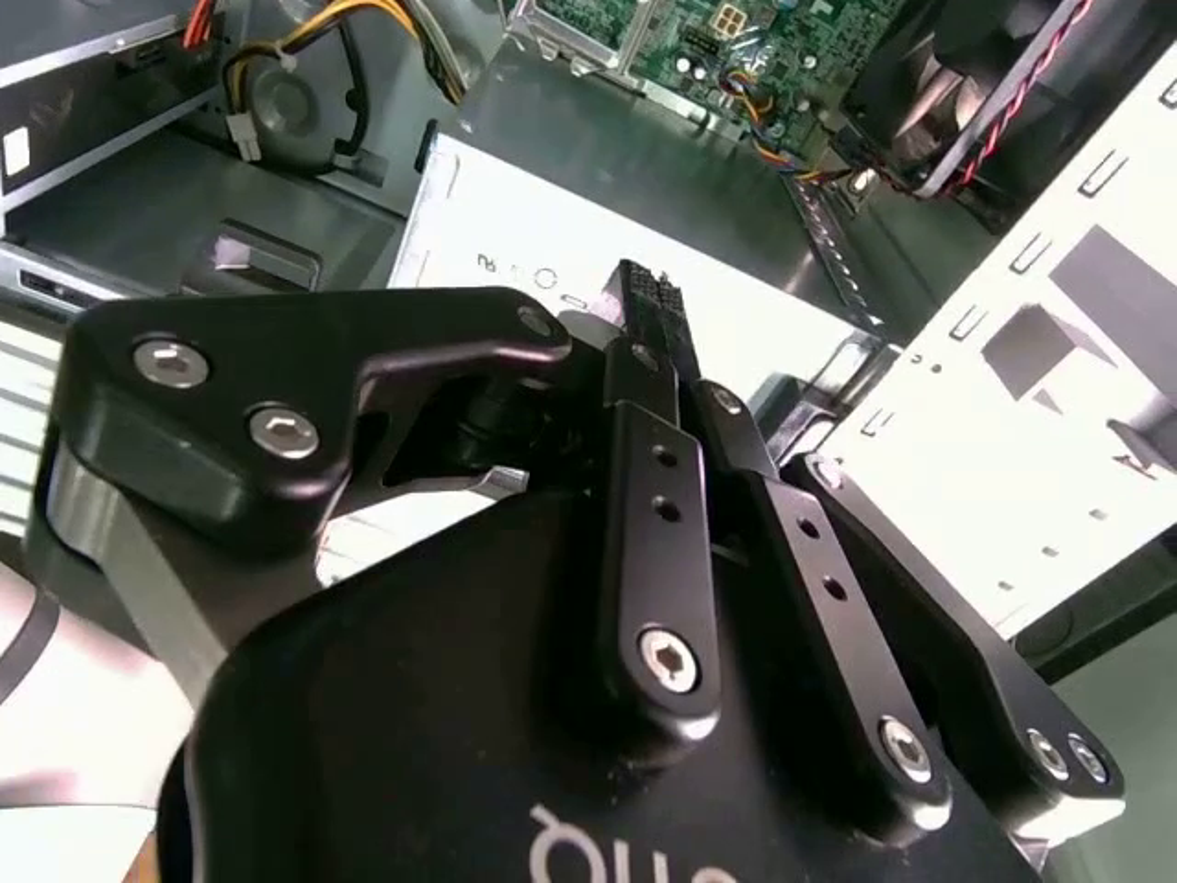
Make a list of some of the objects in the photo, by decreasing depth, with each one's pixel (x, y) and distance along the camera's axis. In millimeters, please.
white cable connector: [241, 129], 319 mm
yellow and black cable: [234, 72], 302 mm
green circuit board: [808, 54], 289 mm
red and black wire: [995, 131], 171 mm

